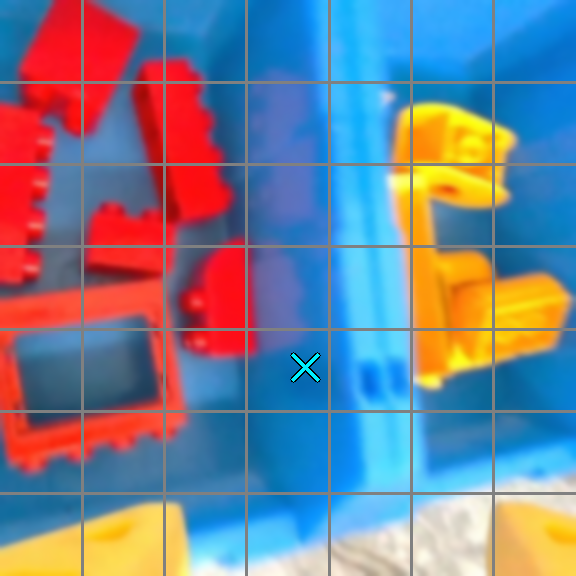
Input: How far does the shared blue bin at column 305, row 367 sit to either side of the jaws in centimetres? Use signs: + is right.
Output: -1.1
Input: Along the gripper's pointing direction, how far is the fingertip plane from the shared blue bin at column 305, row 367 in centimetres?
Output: 11.9
